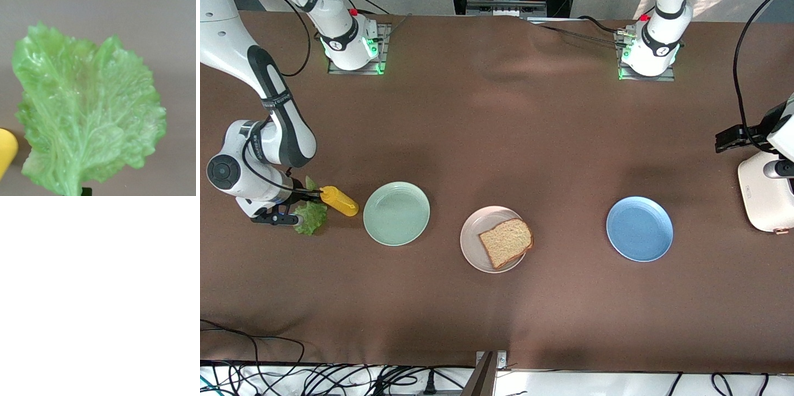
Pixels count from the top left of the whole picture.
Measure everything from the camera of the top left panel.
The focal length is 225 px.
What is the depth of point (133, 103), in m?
0.144
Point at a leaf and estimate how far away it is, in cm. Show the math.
Pixel: (88, 119)
Edges: (14, 52), (137, 168)
Size in pixels = sqrt((137 - 14)**2 + (168 - 52)**2) = 169 px
Real size ~ 10.9 cm
Distance = focal length * real size / size in pixels = 225 * 10.9 / 169 = 14.5 cm
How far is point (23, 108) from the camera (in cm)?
14.7
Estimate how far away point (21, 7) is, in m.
0.239
